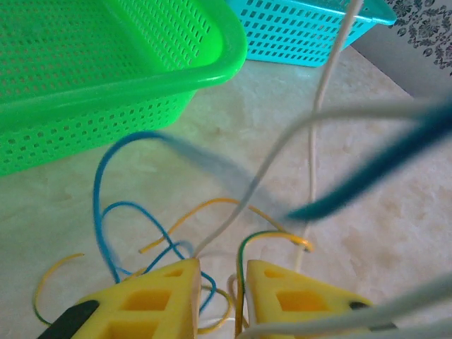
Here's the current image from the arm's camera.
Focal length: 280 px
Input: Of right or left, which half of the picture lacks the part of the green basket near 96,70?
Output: Right
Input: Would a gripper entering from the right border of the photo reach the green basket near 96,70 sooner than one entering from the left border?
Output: No
